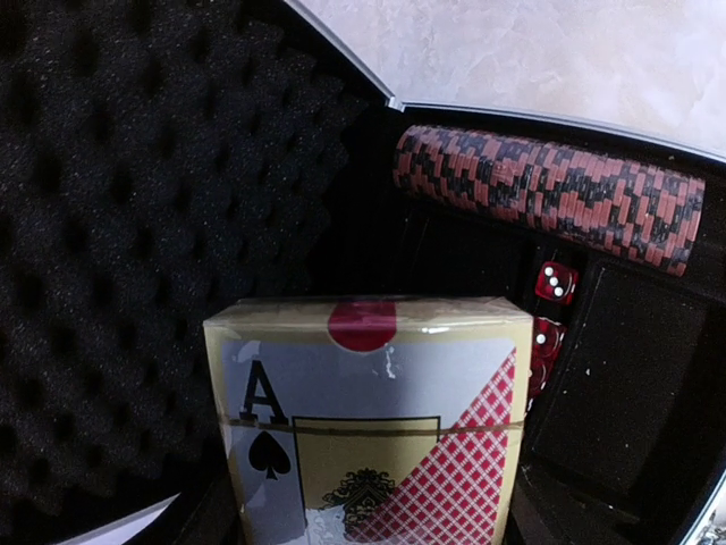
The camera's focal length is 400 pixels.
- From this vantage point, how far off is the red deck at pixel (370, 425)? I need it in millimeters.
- That's 72 millimeters.
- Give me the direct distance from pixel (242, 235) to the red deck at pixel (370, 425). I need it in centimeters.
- approx 11.3 centimeters
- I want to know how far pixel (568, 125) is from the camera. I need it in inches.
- Depth: 5.8 inches.
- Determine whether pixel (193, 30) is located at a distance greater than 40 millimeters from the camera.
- yes
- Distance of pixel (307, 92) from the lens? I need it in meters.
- About 0.164 meters.
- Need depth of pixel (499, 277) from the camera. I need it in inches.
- Somewhere near 7.2 inches.
